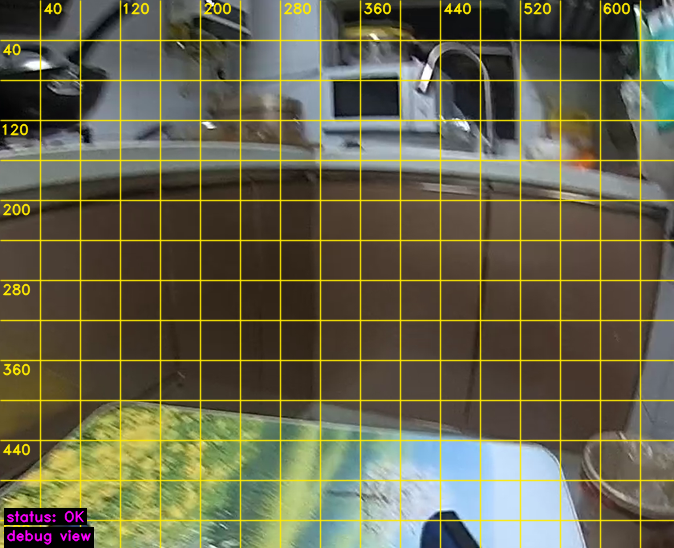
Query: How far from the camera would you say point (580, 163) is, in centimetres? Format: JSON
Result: {"estimate_cm": 123.1}
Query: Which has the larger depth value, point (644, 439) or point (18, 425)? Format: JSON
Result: {"estimate": "point (644, 439)"}
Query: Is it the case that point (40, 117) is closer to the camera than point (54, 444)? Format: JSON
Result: {"estimate": false}
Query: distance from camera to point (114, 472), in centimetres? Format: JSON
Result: {"estimate_cm": 45.6}
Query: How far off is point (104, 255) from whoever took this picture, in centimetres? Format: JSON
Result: {"estimate_cm": 62.0}
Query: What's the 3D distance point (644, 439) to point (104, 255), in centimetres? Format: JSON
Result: {"estimate_cm": 108.4}
